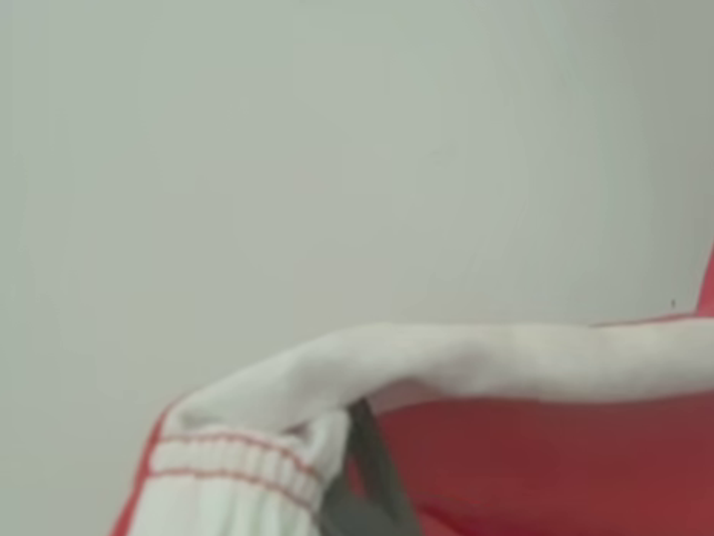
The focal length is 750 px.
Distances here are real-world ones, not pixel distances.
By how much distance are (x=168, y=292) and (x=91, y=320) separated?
0.047 metres

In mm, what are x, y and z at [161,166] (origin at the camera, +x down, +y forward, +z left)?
(-55, 413, 107)

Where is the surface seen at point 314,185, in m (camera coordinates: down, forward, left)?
(-0.050, 0.471, 0.026)

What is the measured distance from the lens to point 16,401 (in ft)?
1.097

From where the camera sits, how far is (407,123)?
518 mm

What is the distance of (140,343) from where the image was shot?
14.99 inches

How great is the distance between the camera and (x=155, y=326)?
0.389 meters

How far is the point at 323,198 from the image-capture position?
18.65 inches

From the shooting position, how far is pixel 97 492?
34.6 centimetres

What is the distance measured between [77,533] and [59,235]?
5.89 inches

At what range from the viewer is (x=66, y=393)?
0.351 meters

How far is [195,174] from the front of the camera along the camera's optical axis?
42.6 centimetres

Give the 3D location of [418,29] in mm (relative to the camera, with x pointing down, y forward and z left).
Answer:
(-156, 526, -41)

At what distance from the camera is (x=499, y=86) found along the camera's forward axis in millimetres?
565
